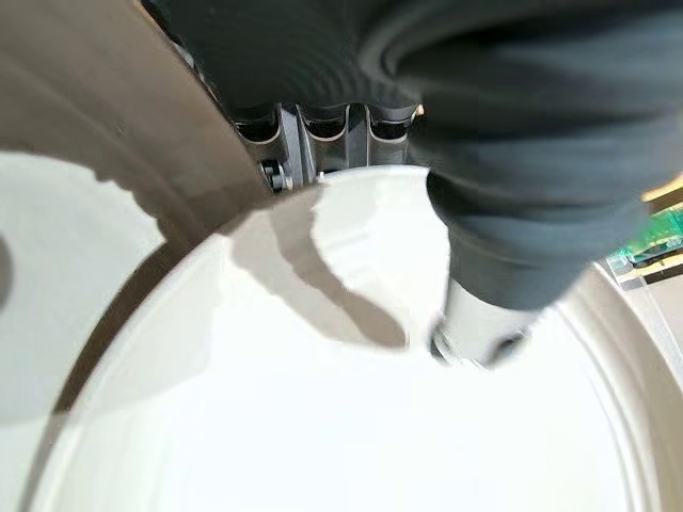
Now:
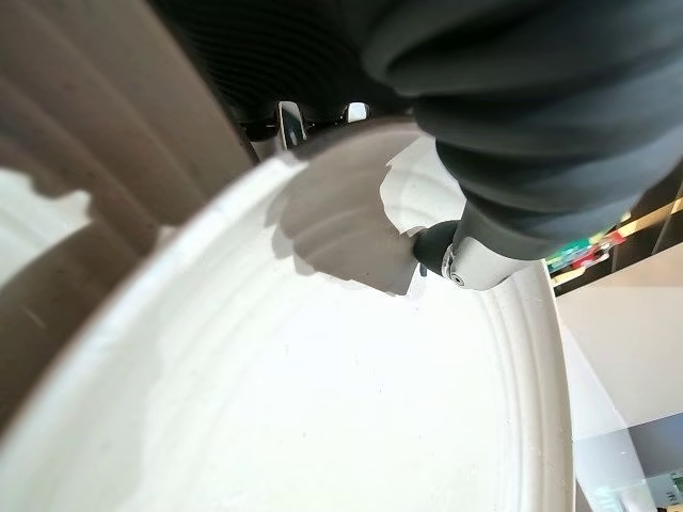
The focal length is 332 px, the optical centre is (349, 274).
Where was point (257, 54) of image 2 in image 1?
on the gripper
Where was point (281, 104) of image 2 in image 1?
on the gripper
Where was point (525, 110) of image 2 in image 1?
on the gripper
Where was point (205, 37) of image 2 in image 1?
on the gripper
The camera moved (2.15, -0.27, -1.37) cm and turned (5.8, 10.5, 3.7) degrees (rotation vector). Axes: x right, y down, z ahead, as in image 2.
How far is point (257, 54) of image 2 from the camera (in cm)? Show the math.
Match in image 1: it moves with the camera, so can't triangulate
Depth by eye ~ 6.5 cm
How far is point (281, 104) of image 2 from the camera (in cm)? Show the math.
Match in image 1: it moves with the camera, so can't triangulate
Depth by eye ~ 8.2 cm
